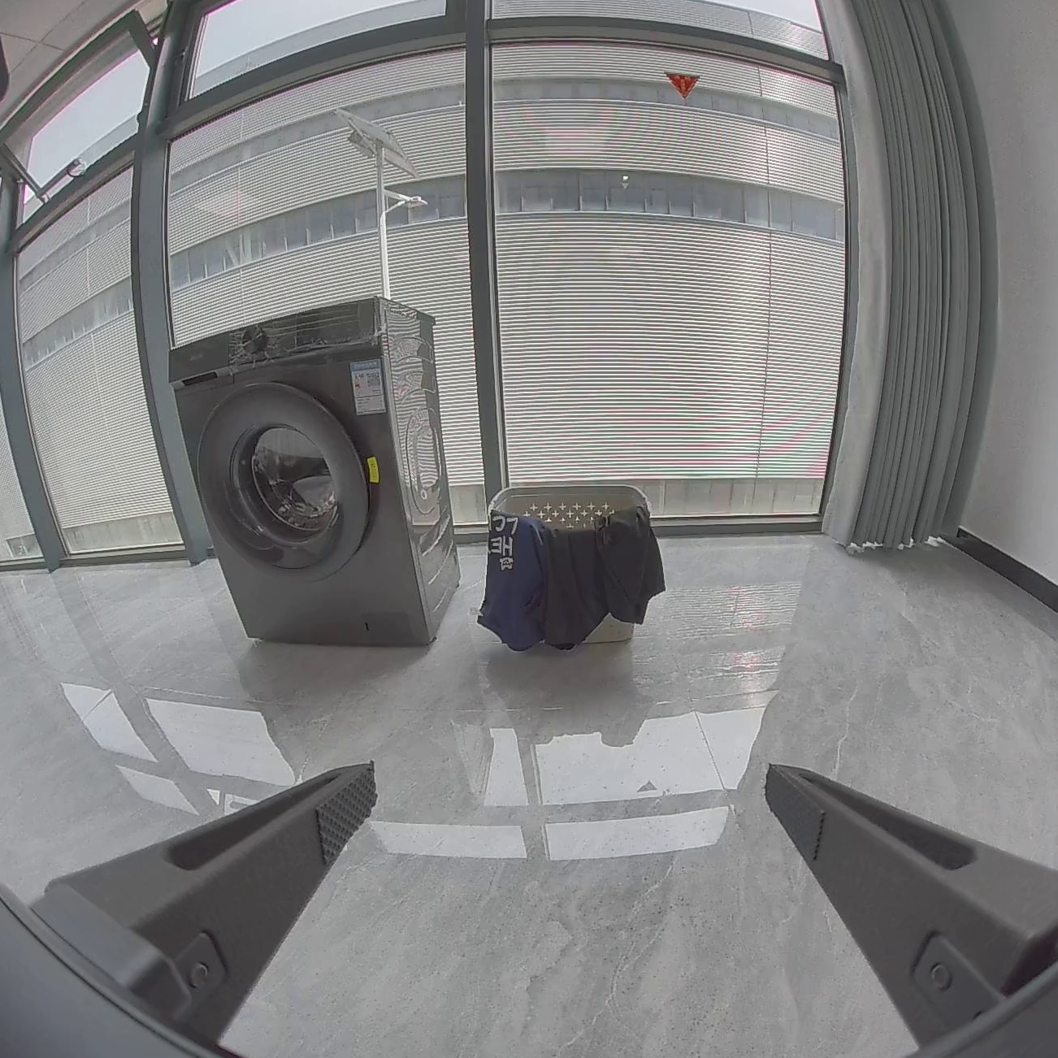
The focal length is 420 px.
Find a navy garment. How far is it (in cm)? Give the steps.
Location: (518, 542)
Edges: (508, 646), (523, 517)
Span in pixels = √((523 − 508)² + (646 − 517)²) = 130 px
Physical span ≈ 30.2 cm
Distance = focal length × physical span ÷ span in pixels = 420 × 30.2 ÷ 130 = 97.6 cm
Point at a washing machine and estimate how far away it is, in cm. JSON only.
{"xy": [306, 416], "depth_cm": 79.8}
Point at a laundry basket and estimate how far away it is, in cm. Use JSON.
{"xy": [571, 507], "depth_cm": 117.8}
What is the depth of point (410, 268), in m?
1.31
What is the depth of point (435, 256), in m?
1.30
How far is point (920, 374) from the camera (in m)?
1.23
